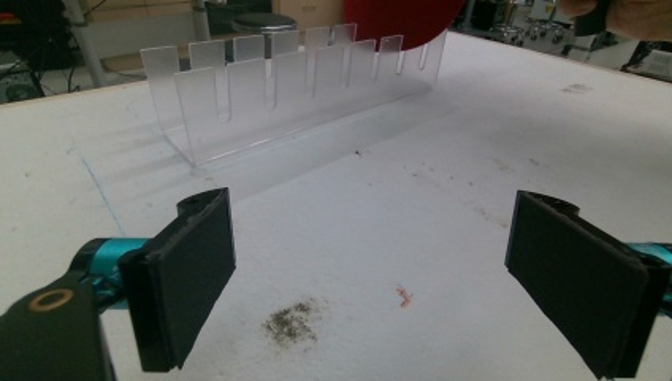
- camera depth of the spot at x=620, y=230: 22.0 cm.
- farthest of the spot at x=596, y=242 and the spot at x=330, y=319: The spot at x=330, y=319.
- true distance the spot at x=547, y=326 to the spot at x=11, y=123: 41.6 cm.
- real distance the spot at x=620, y=230 to the spot at x=330, y=319: 19.9 cm.
- depth to the spot at x=320, y=289: 17.2 cm.
- the spot at x=100, y=250 distance from lens: 7.5 cm.
- the spot at x=11, y=123 depth estimate: 29.1 cm.
- viewer distance to the spot at x=547, y=326: 16.2 cm.
